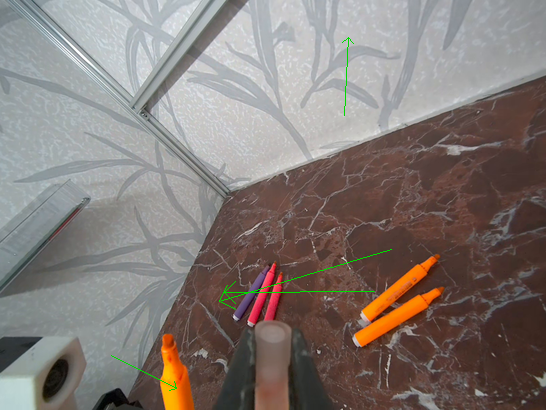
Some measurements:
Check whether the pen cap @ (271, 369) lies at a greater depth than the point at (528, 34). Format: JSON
{"estimate": false}
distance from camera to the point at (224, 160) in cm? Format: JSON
{"estimate_cm": 79.7}
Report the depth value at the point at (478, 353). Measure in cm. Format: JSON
{"estimate_cm": 23.2}
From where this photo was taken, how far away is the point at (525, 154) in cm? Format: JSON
{"estimate_cm": 31.1}
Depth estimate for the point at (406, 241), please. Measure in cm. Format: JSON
{"estimate_cm": 34.2}
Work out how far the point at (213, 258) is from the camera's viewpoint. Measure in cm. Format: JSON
{"estimate_cm": 65.9}
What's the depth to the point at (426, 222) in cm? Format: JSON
{"estimate_cm": 34.0}
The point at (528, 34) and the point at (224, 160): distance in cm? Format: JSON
{"estimate_cm": 71.7}
